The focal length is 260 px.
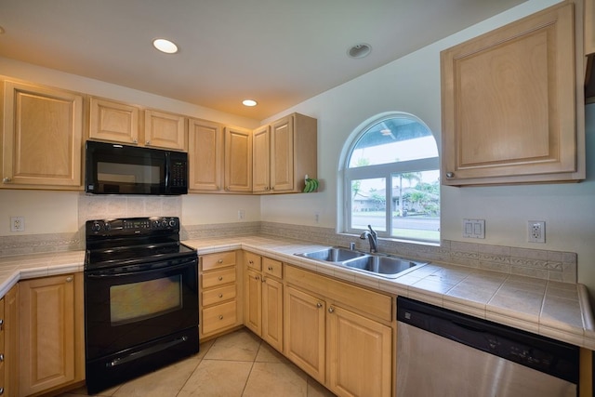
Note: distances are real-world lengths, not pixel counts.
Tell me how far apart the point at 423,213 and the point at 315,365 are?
1.32m

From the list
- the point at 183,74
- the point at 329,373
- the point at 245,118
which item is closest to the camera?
the point at 329,373

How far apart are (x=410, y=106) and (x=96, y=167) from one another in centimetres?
246

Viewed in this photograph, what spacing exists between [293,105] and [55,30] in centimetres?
195

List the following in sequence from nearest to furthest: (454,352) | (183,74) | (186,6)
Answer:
1. (454,352)
2. (186,6)
3. (183,74)

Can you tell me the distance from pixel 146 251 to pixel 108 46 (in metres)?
1.55

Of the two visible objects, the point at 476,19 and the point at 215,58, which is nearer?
the point at 476,19

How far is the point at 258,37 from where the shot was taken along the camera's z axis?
1676 mm

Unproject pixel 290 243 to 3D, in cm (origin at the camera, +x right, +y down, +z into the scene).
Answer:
(-7, 44, 253)

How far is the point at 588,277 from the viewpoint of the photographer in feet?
4.04

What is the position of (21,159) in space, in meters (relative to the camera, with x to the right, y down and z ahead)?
(-1.91, -0.27, 1.77)

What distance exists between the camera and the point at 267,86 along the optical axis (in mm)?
2371

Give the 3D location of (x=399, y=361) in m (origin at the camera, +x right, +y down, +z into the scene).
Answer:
(0.51, 0.82, 1.28)

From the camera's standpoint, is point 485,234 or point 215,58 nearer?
point 485,234

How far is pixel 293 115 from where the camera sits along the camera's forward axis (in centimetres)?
243

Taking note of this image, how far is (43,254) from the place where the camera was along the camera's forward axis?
2.00 m

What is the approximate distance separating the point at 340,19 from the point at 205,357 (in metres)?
2.68

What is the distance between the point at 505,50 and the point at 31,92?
2912mm

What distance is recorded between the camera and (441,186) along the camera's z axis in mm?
1727

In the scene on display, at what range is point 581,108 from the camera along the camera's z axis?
1027mm

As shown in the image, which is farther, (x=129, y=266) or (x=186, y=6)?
(x=129, y=266)

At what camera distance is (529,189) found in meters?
1.38

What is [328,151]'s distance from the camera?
98.3 inches
